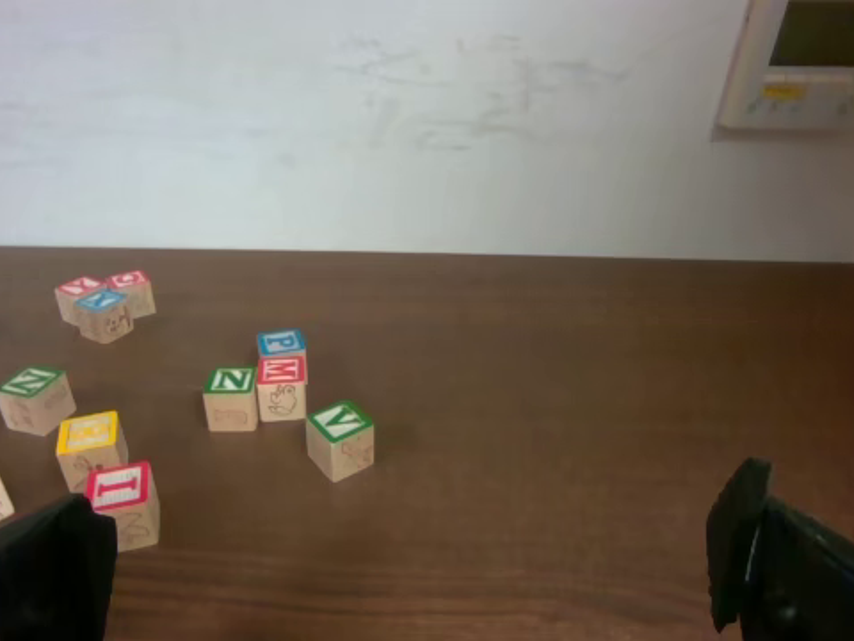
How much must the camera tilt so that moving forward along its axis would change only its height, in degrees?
61
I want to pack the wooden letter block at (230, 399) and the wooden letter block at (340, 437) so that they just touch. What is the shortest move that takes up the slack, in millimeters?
43
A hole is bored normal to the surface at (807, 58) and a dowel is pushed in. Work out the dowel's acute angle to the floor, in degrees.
2
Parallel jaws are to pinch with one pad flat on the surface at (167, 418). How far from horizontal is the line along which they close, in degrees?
90
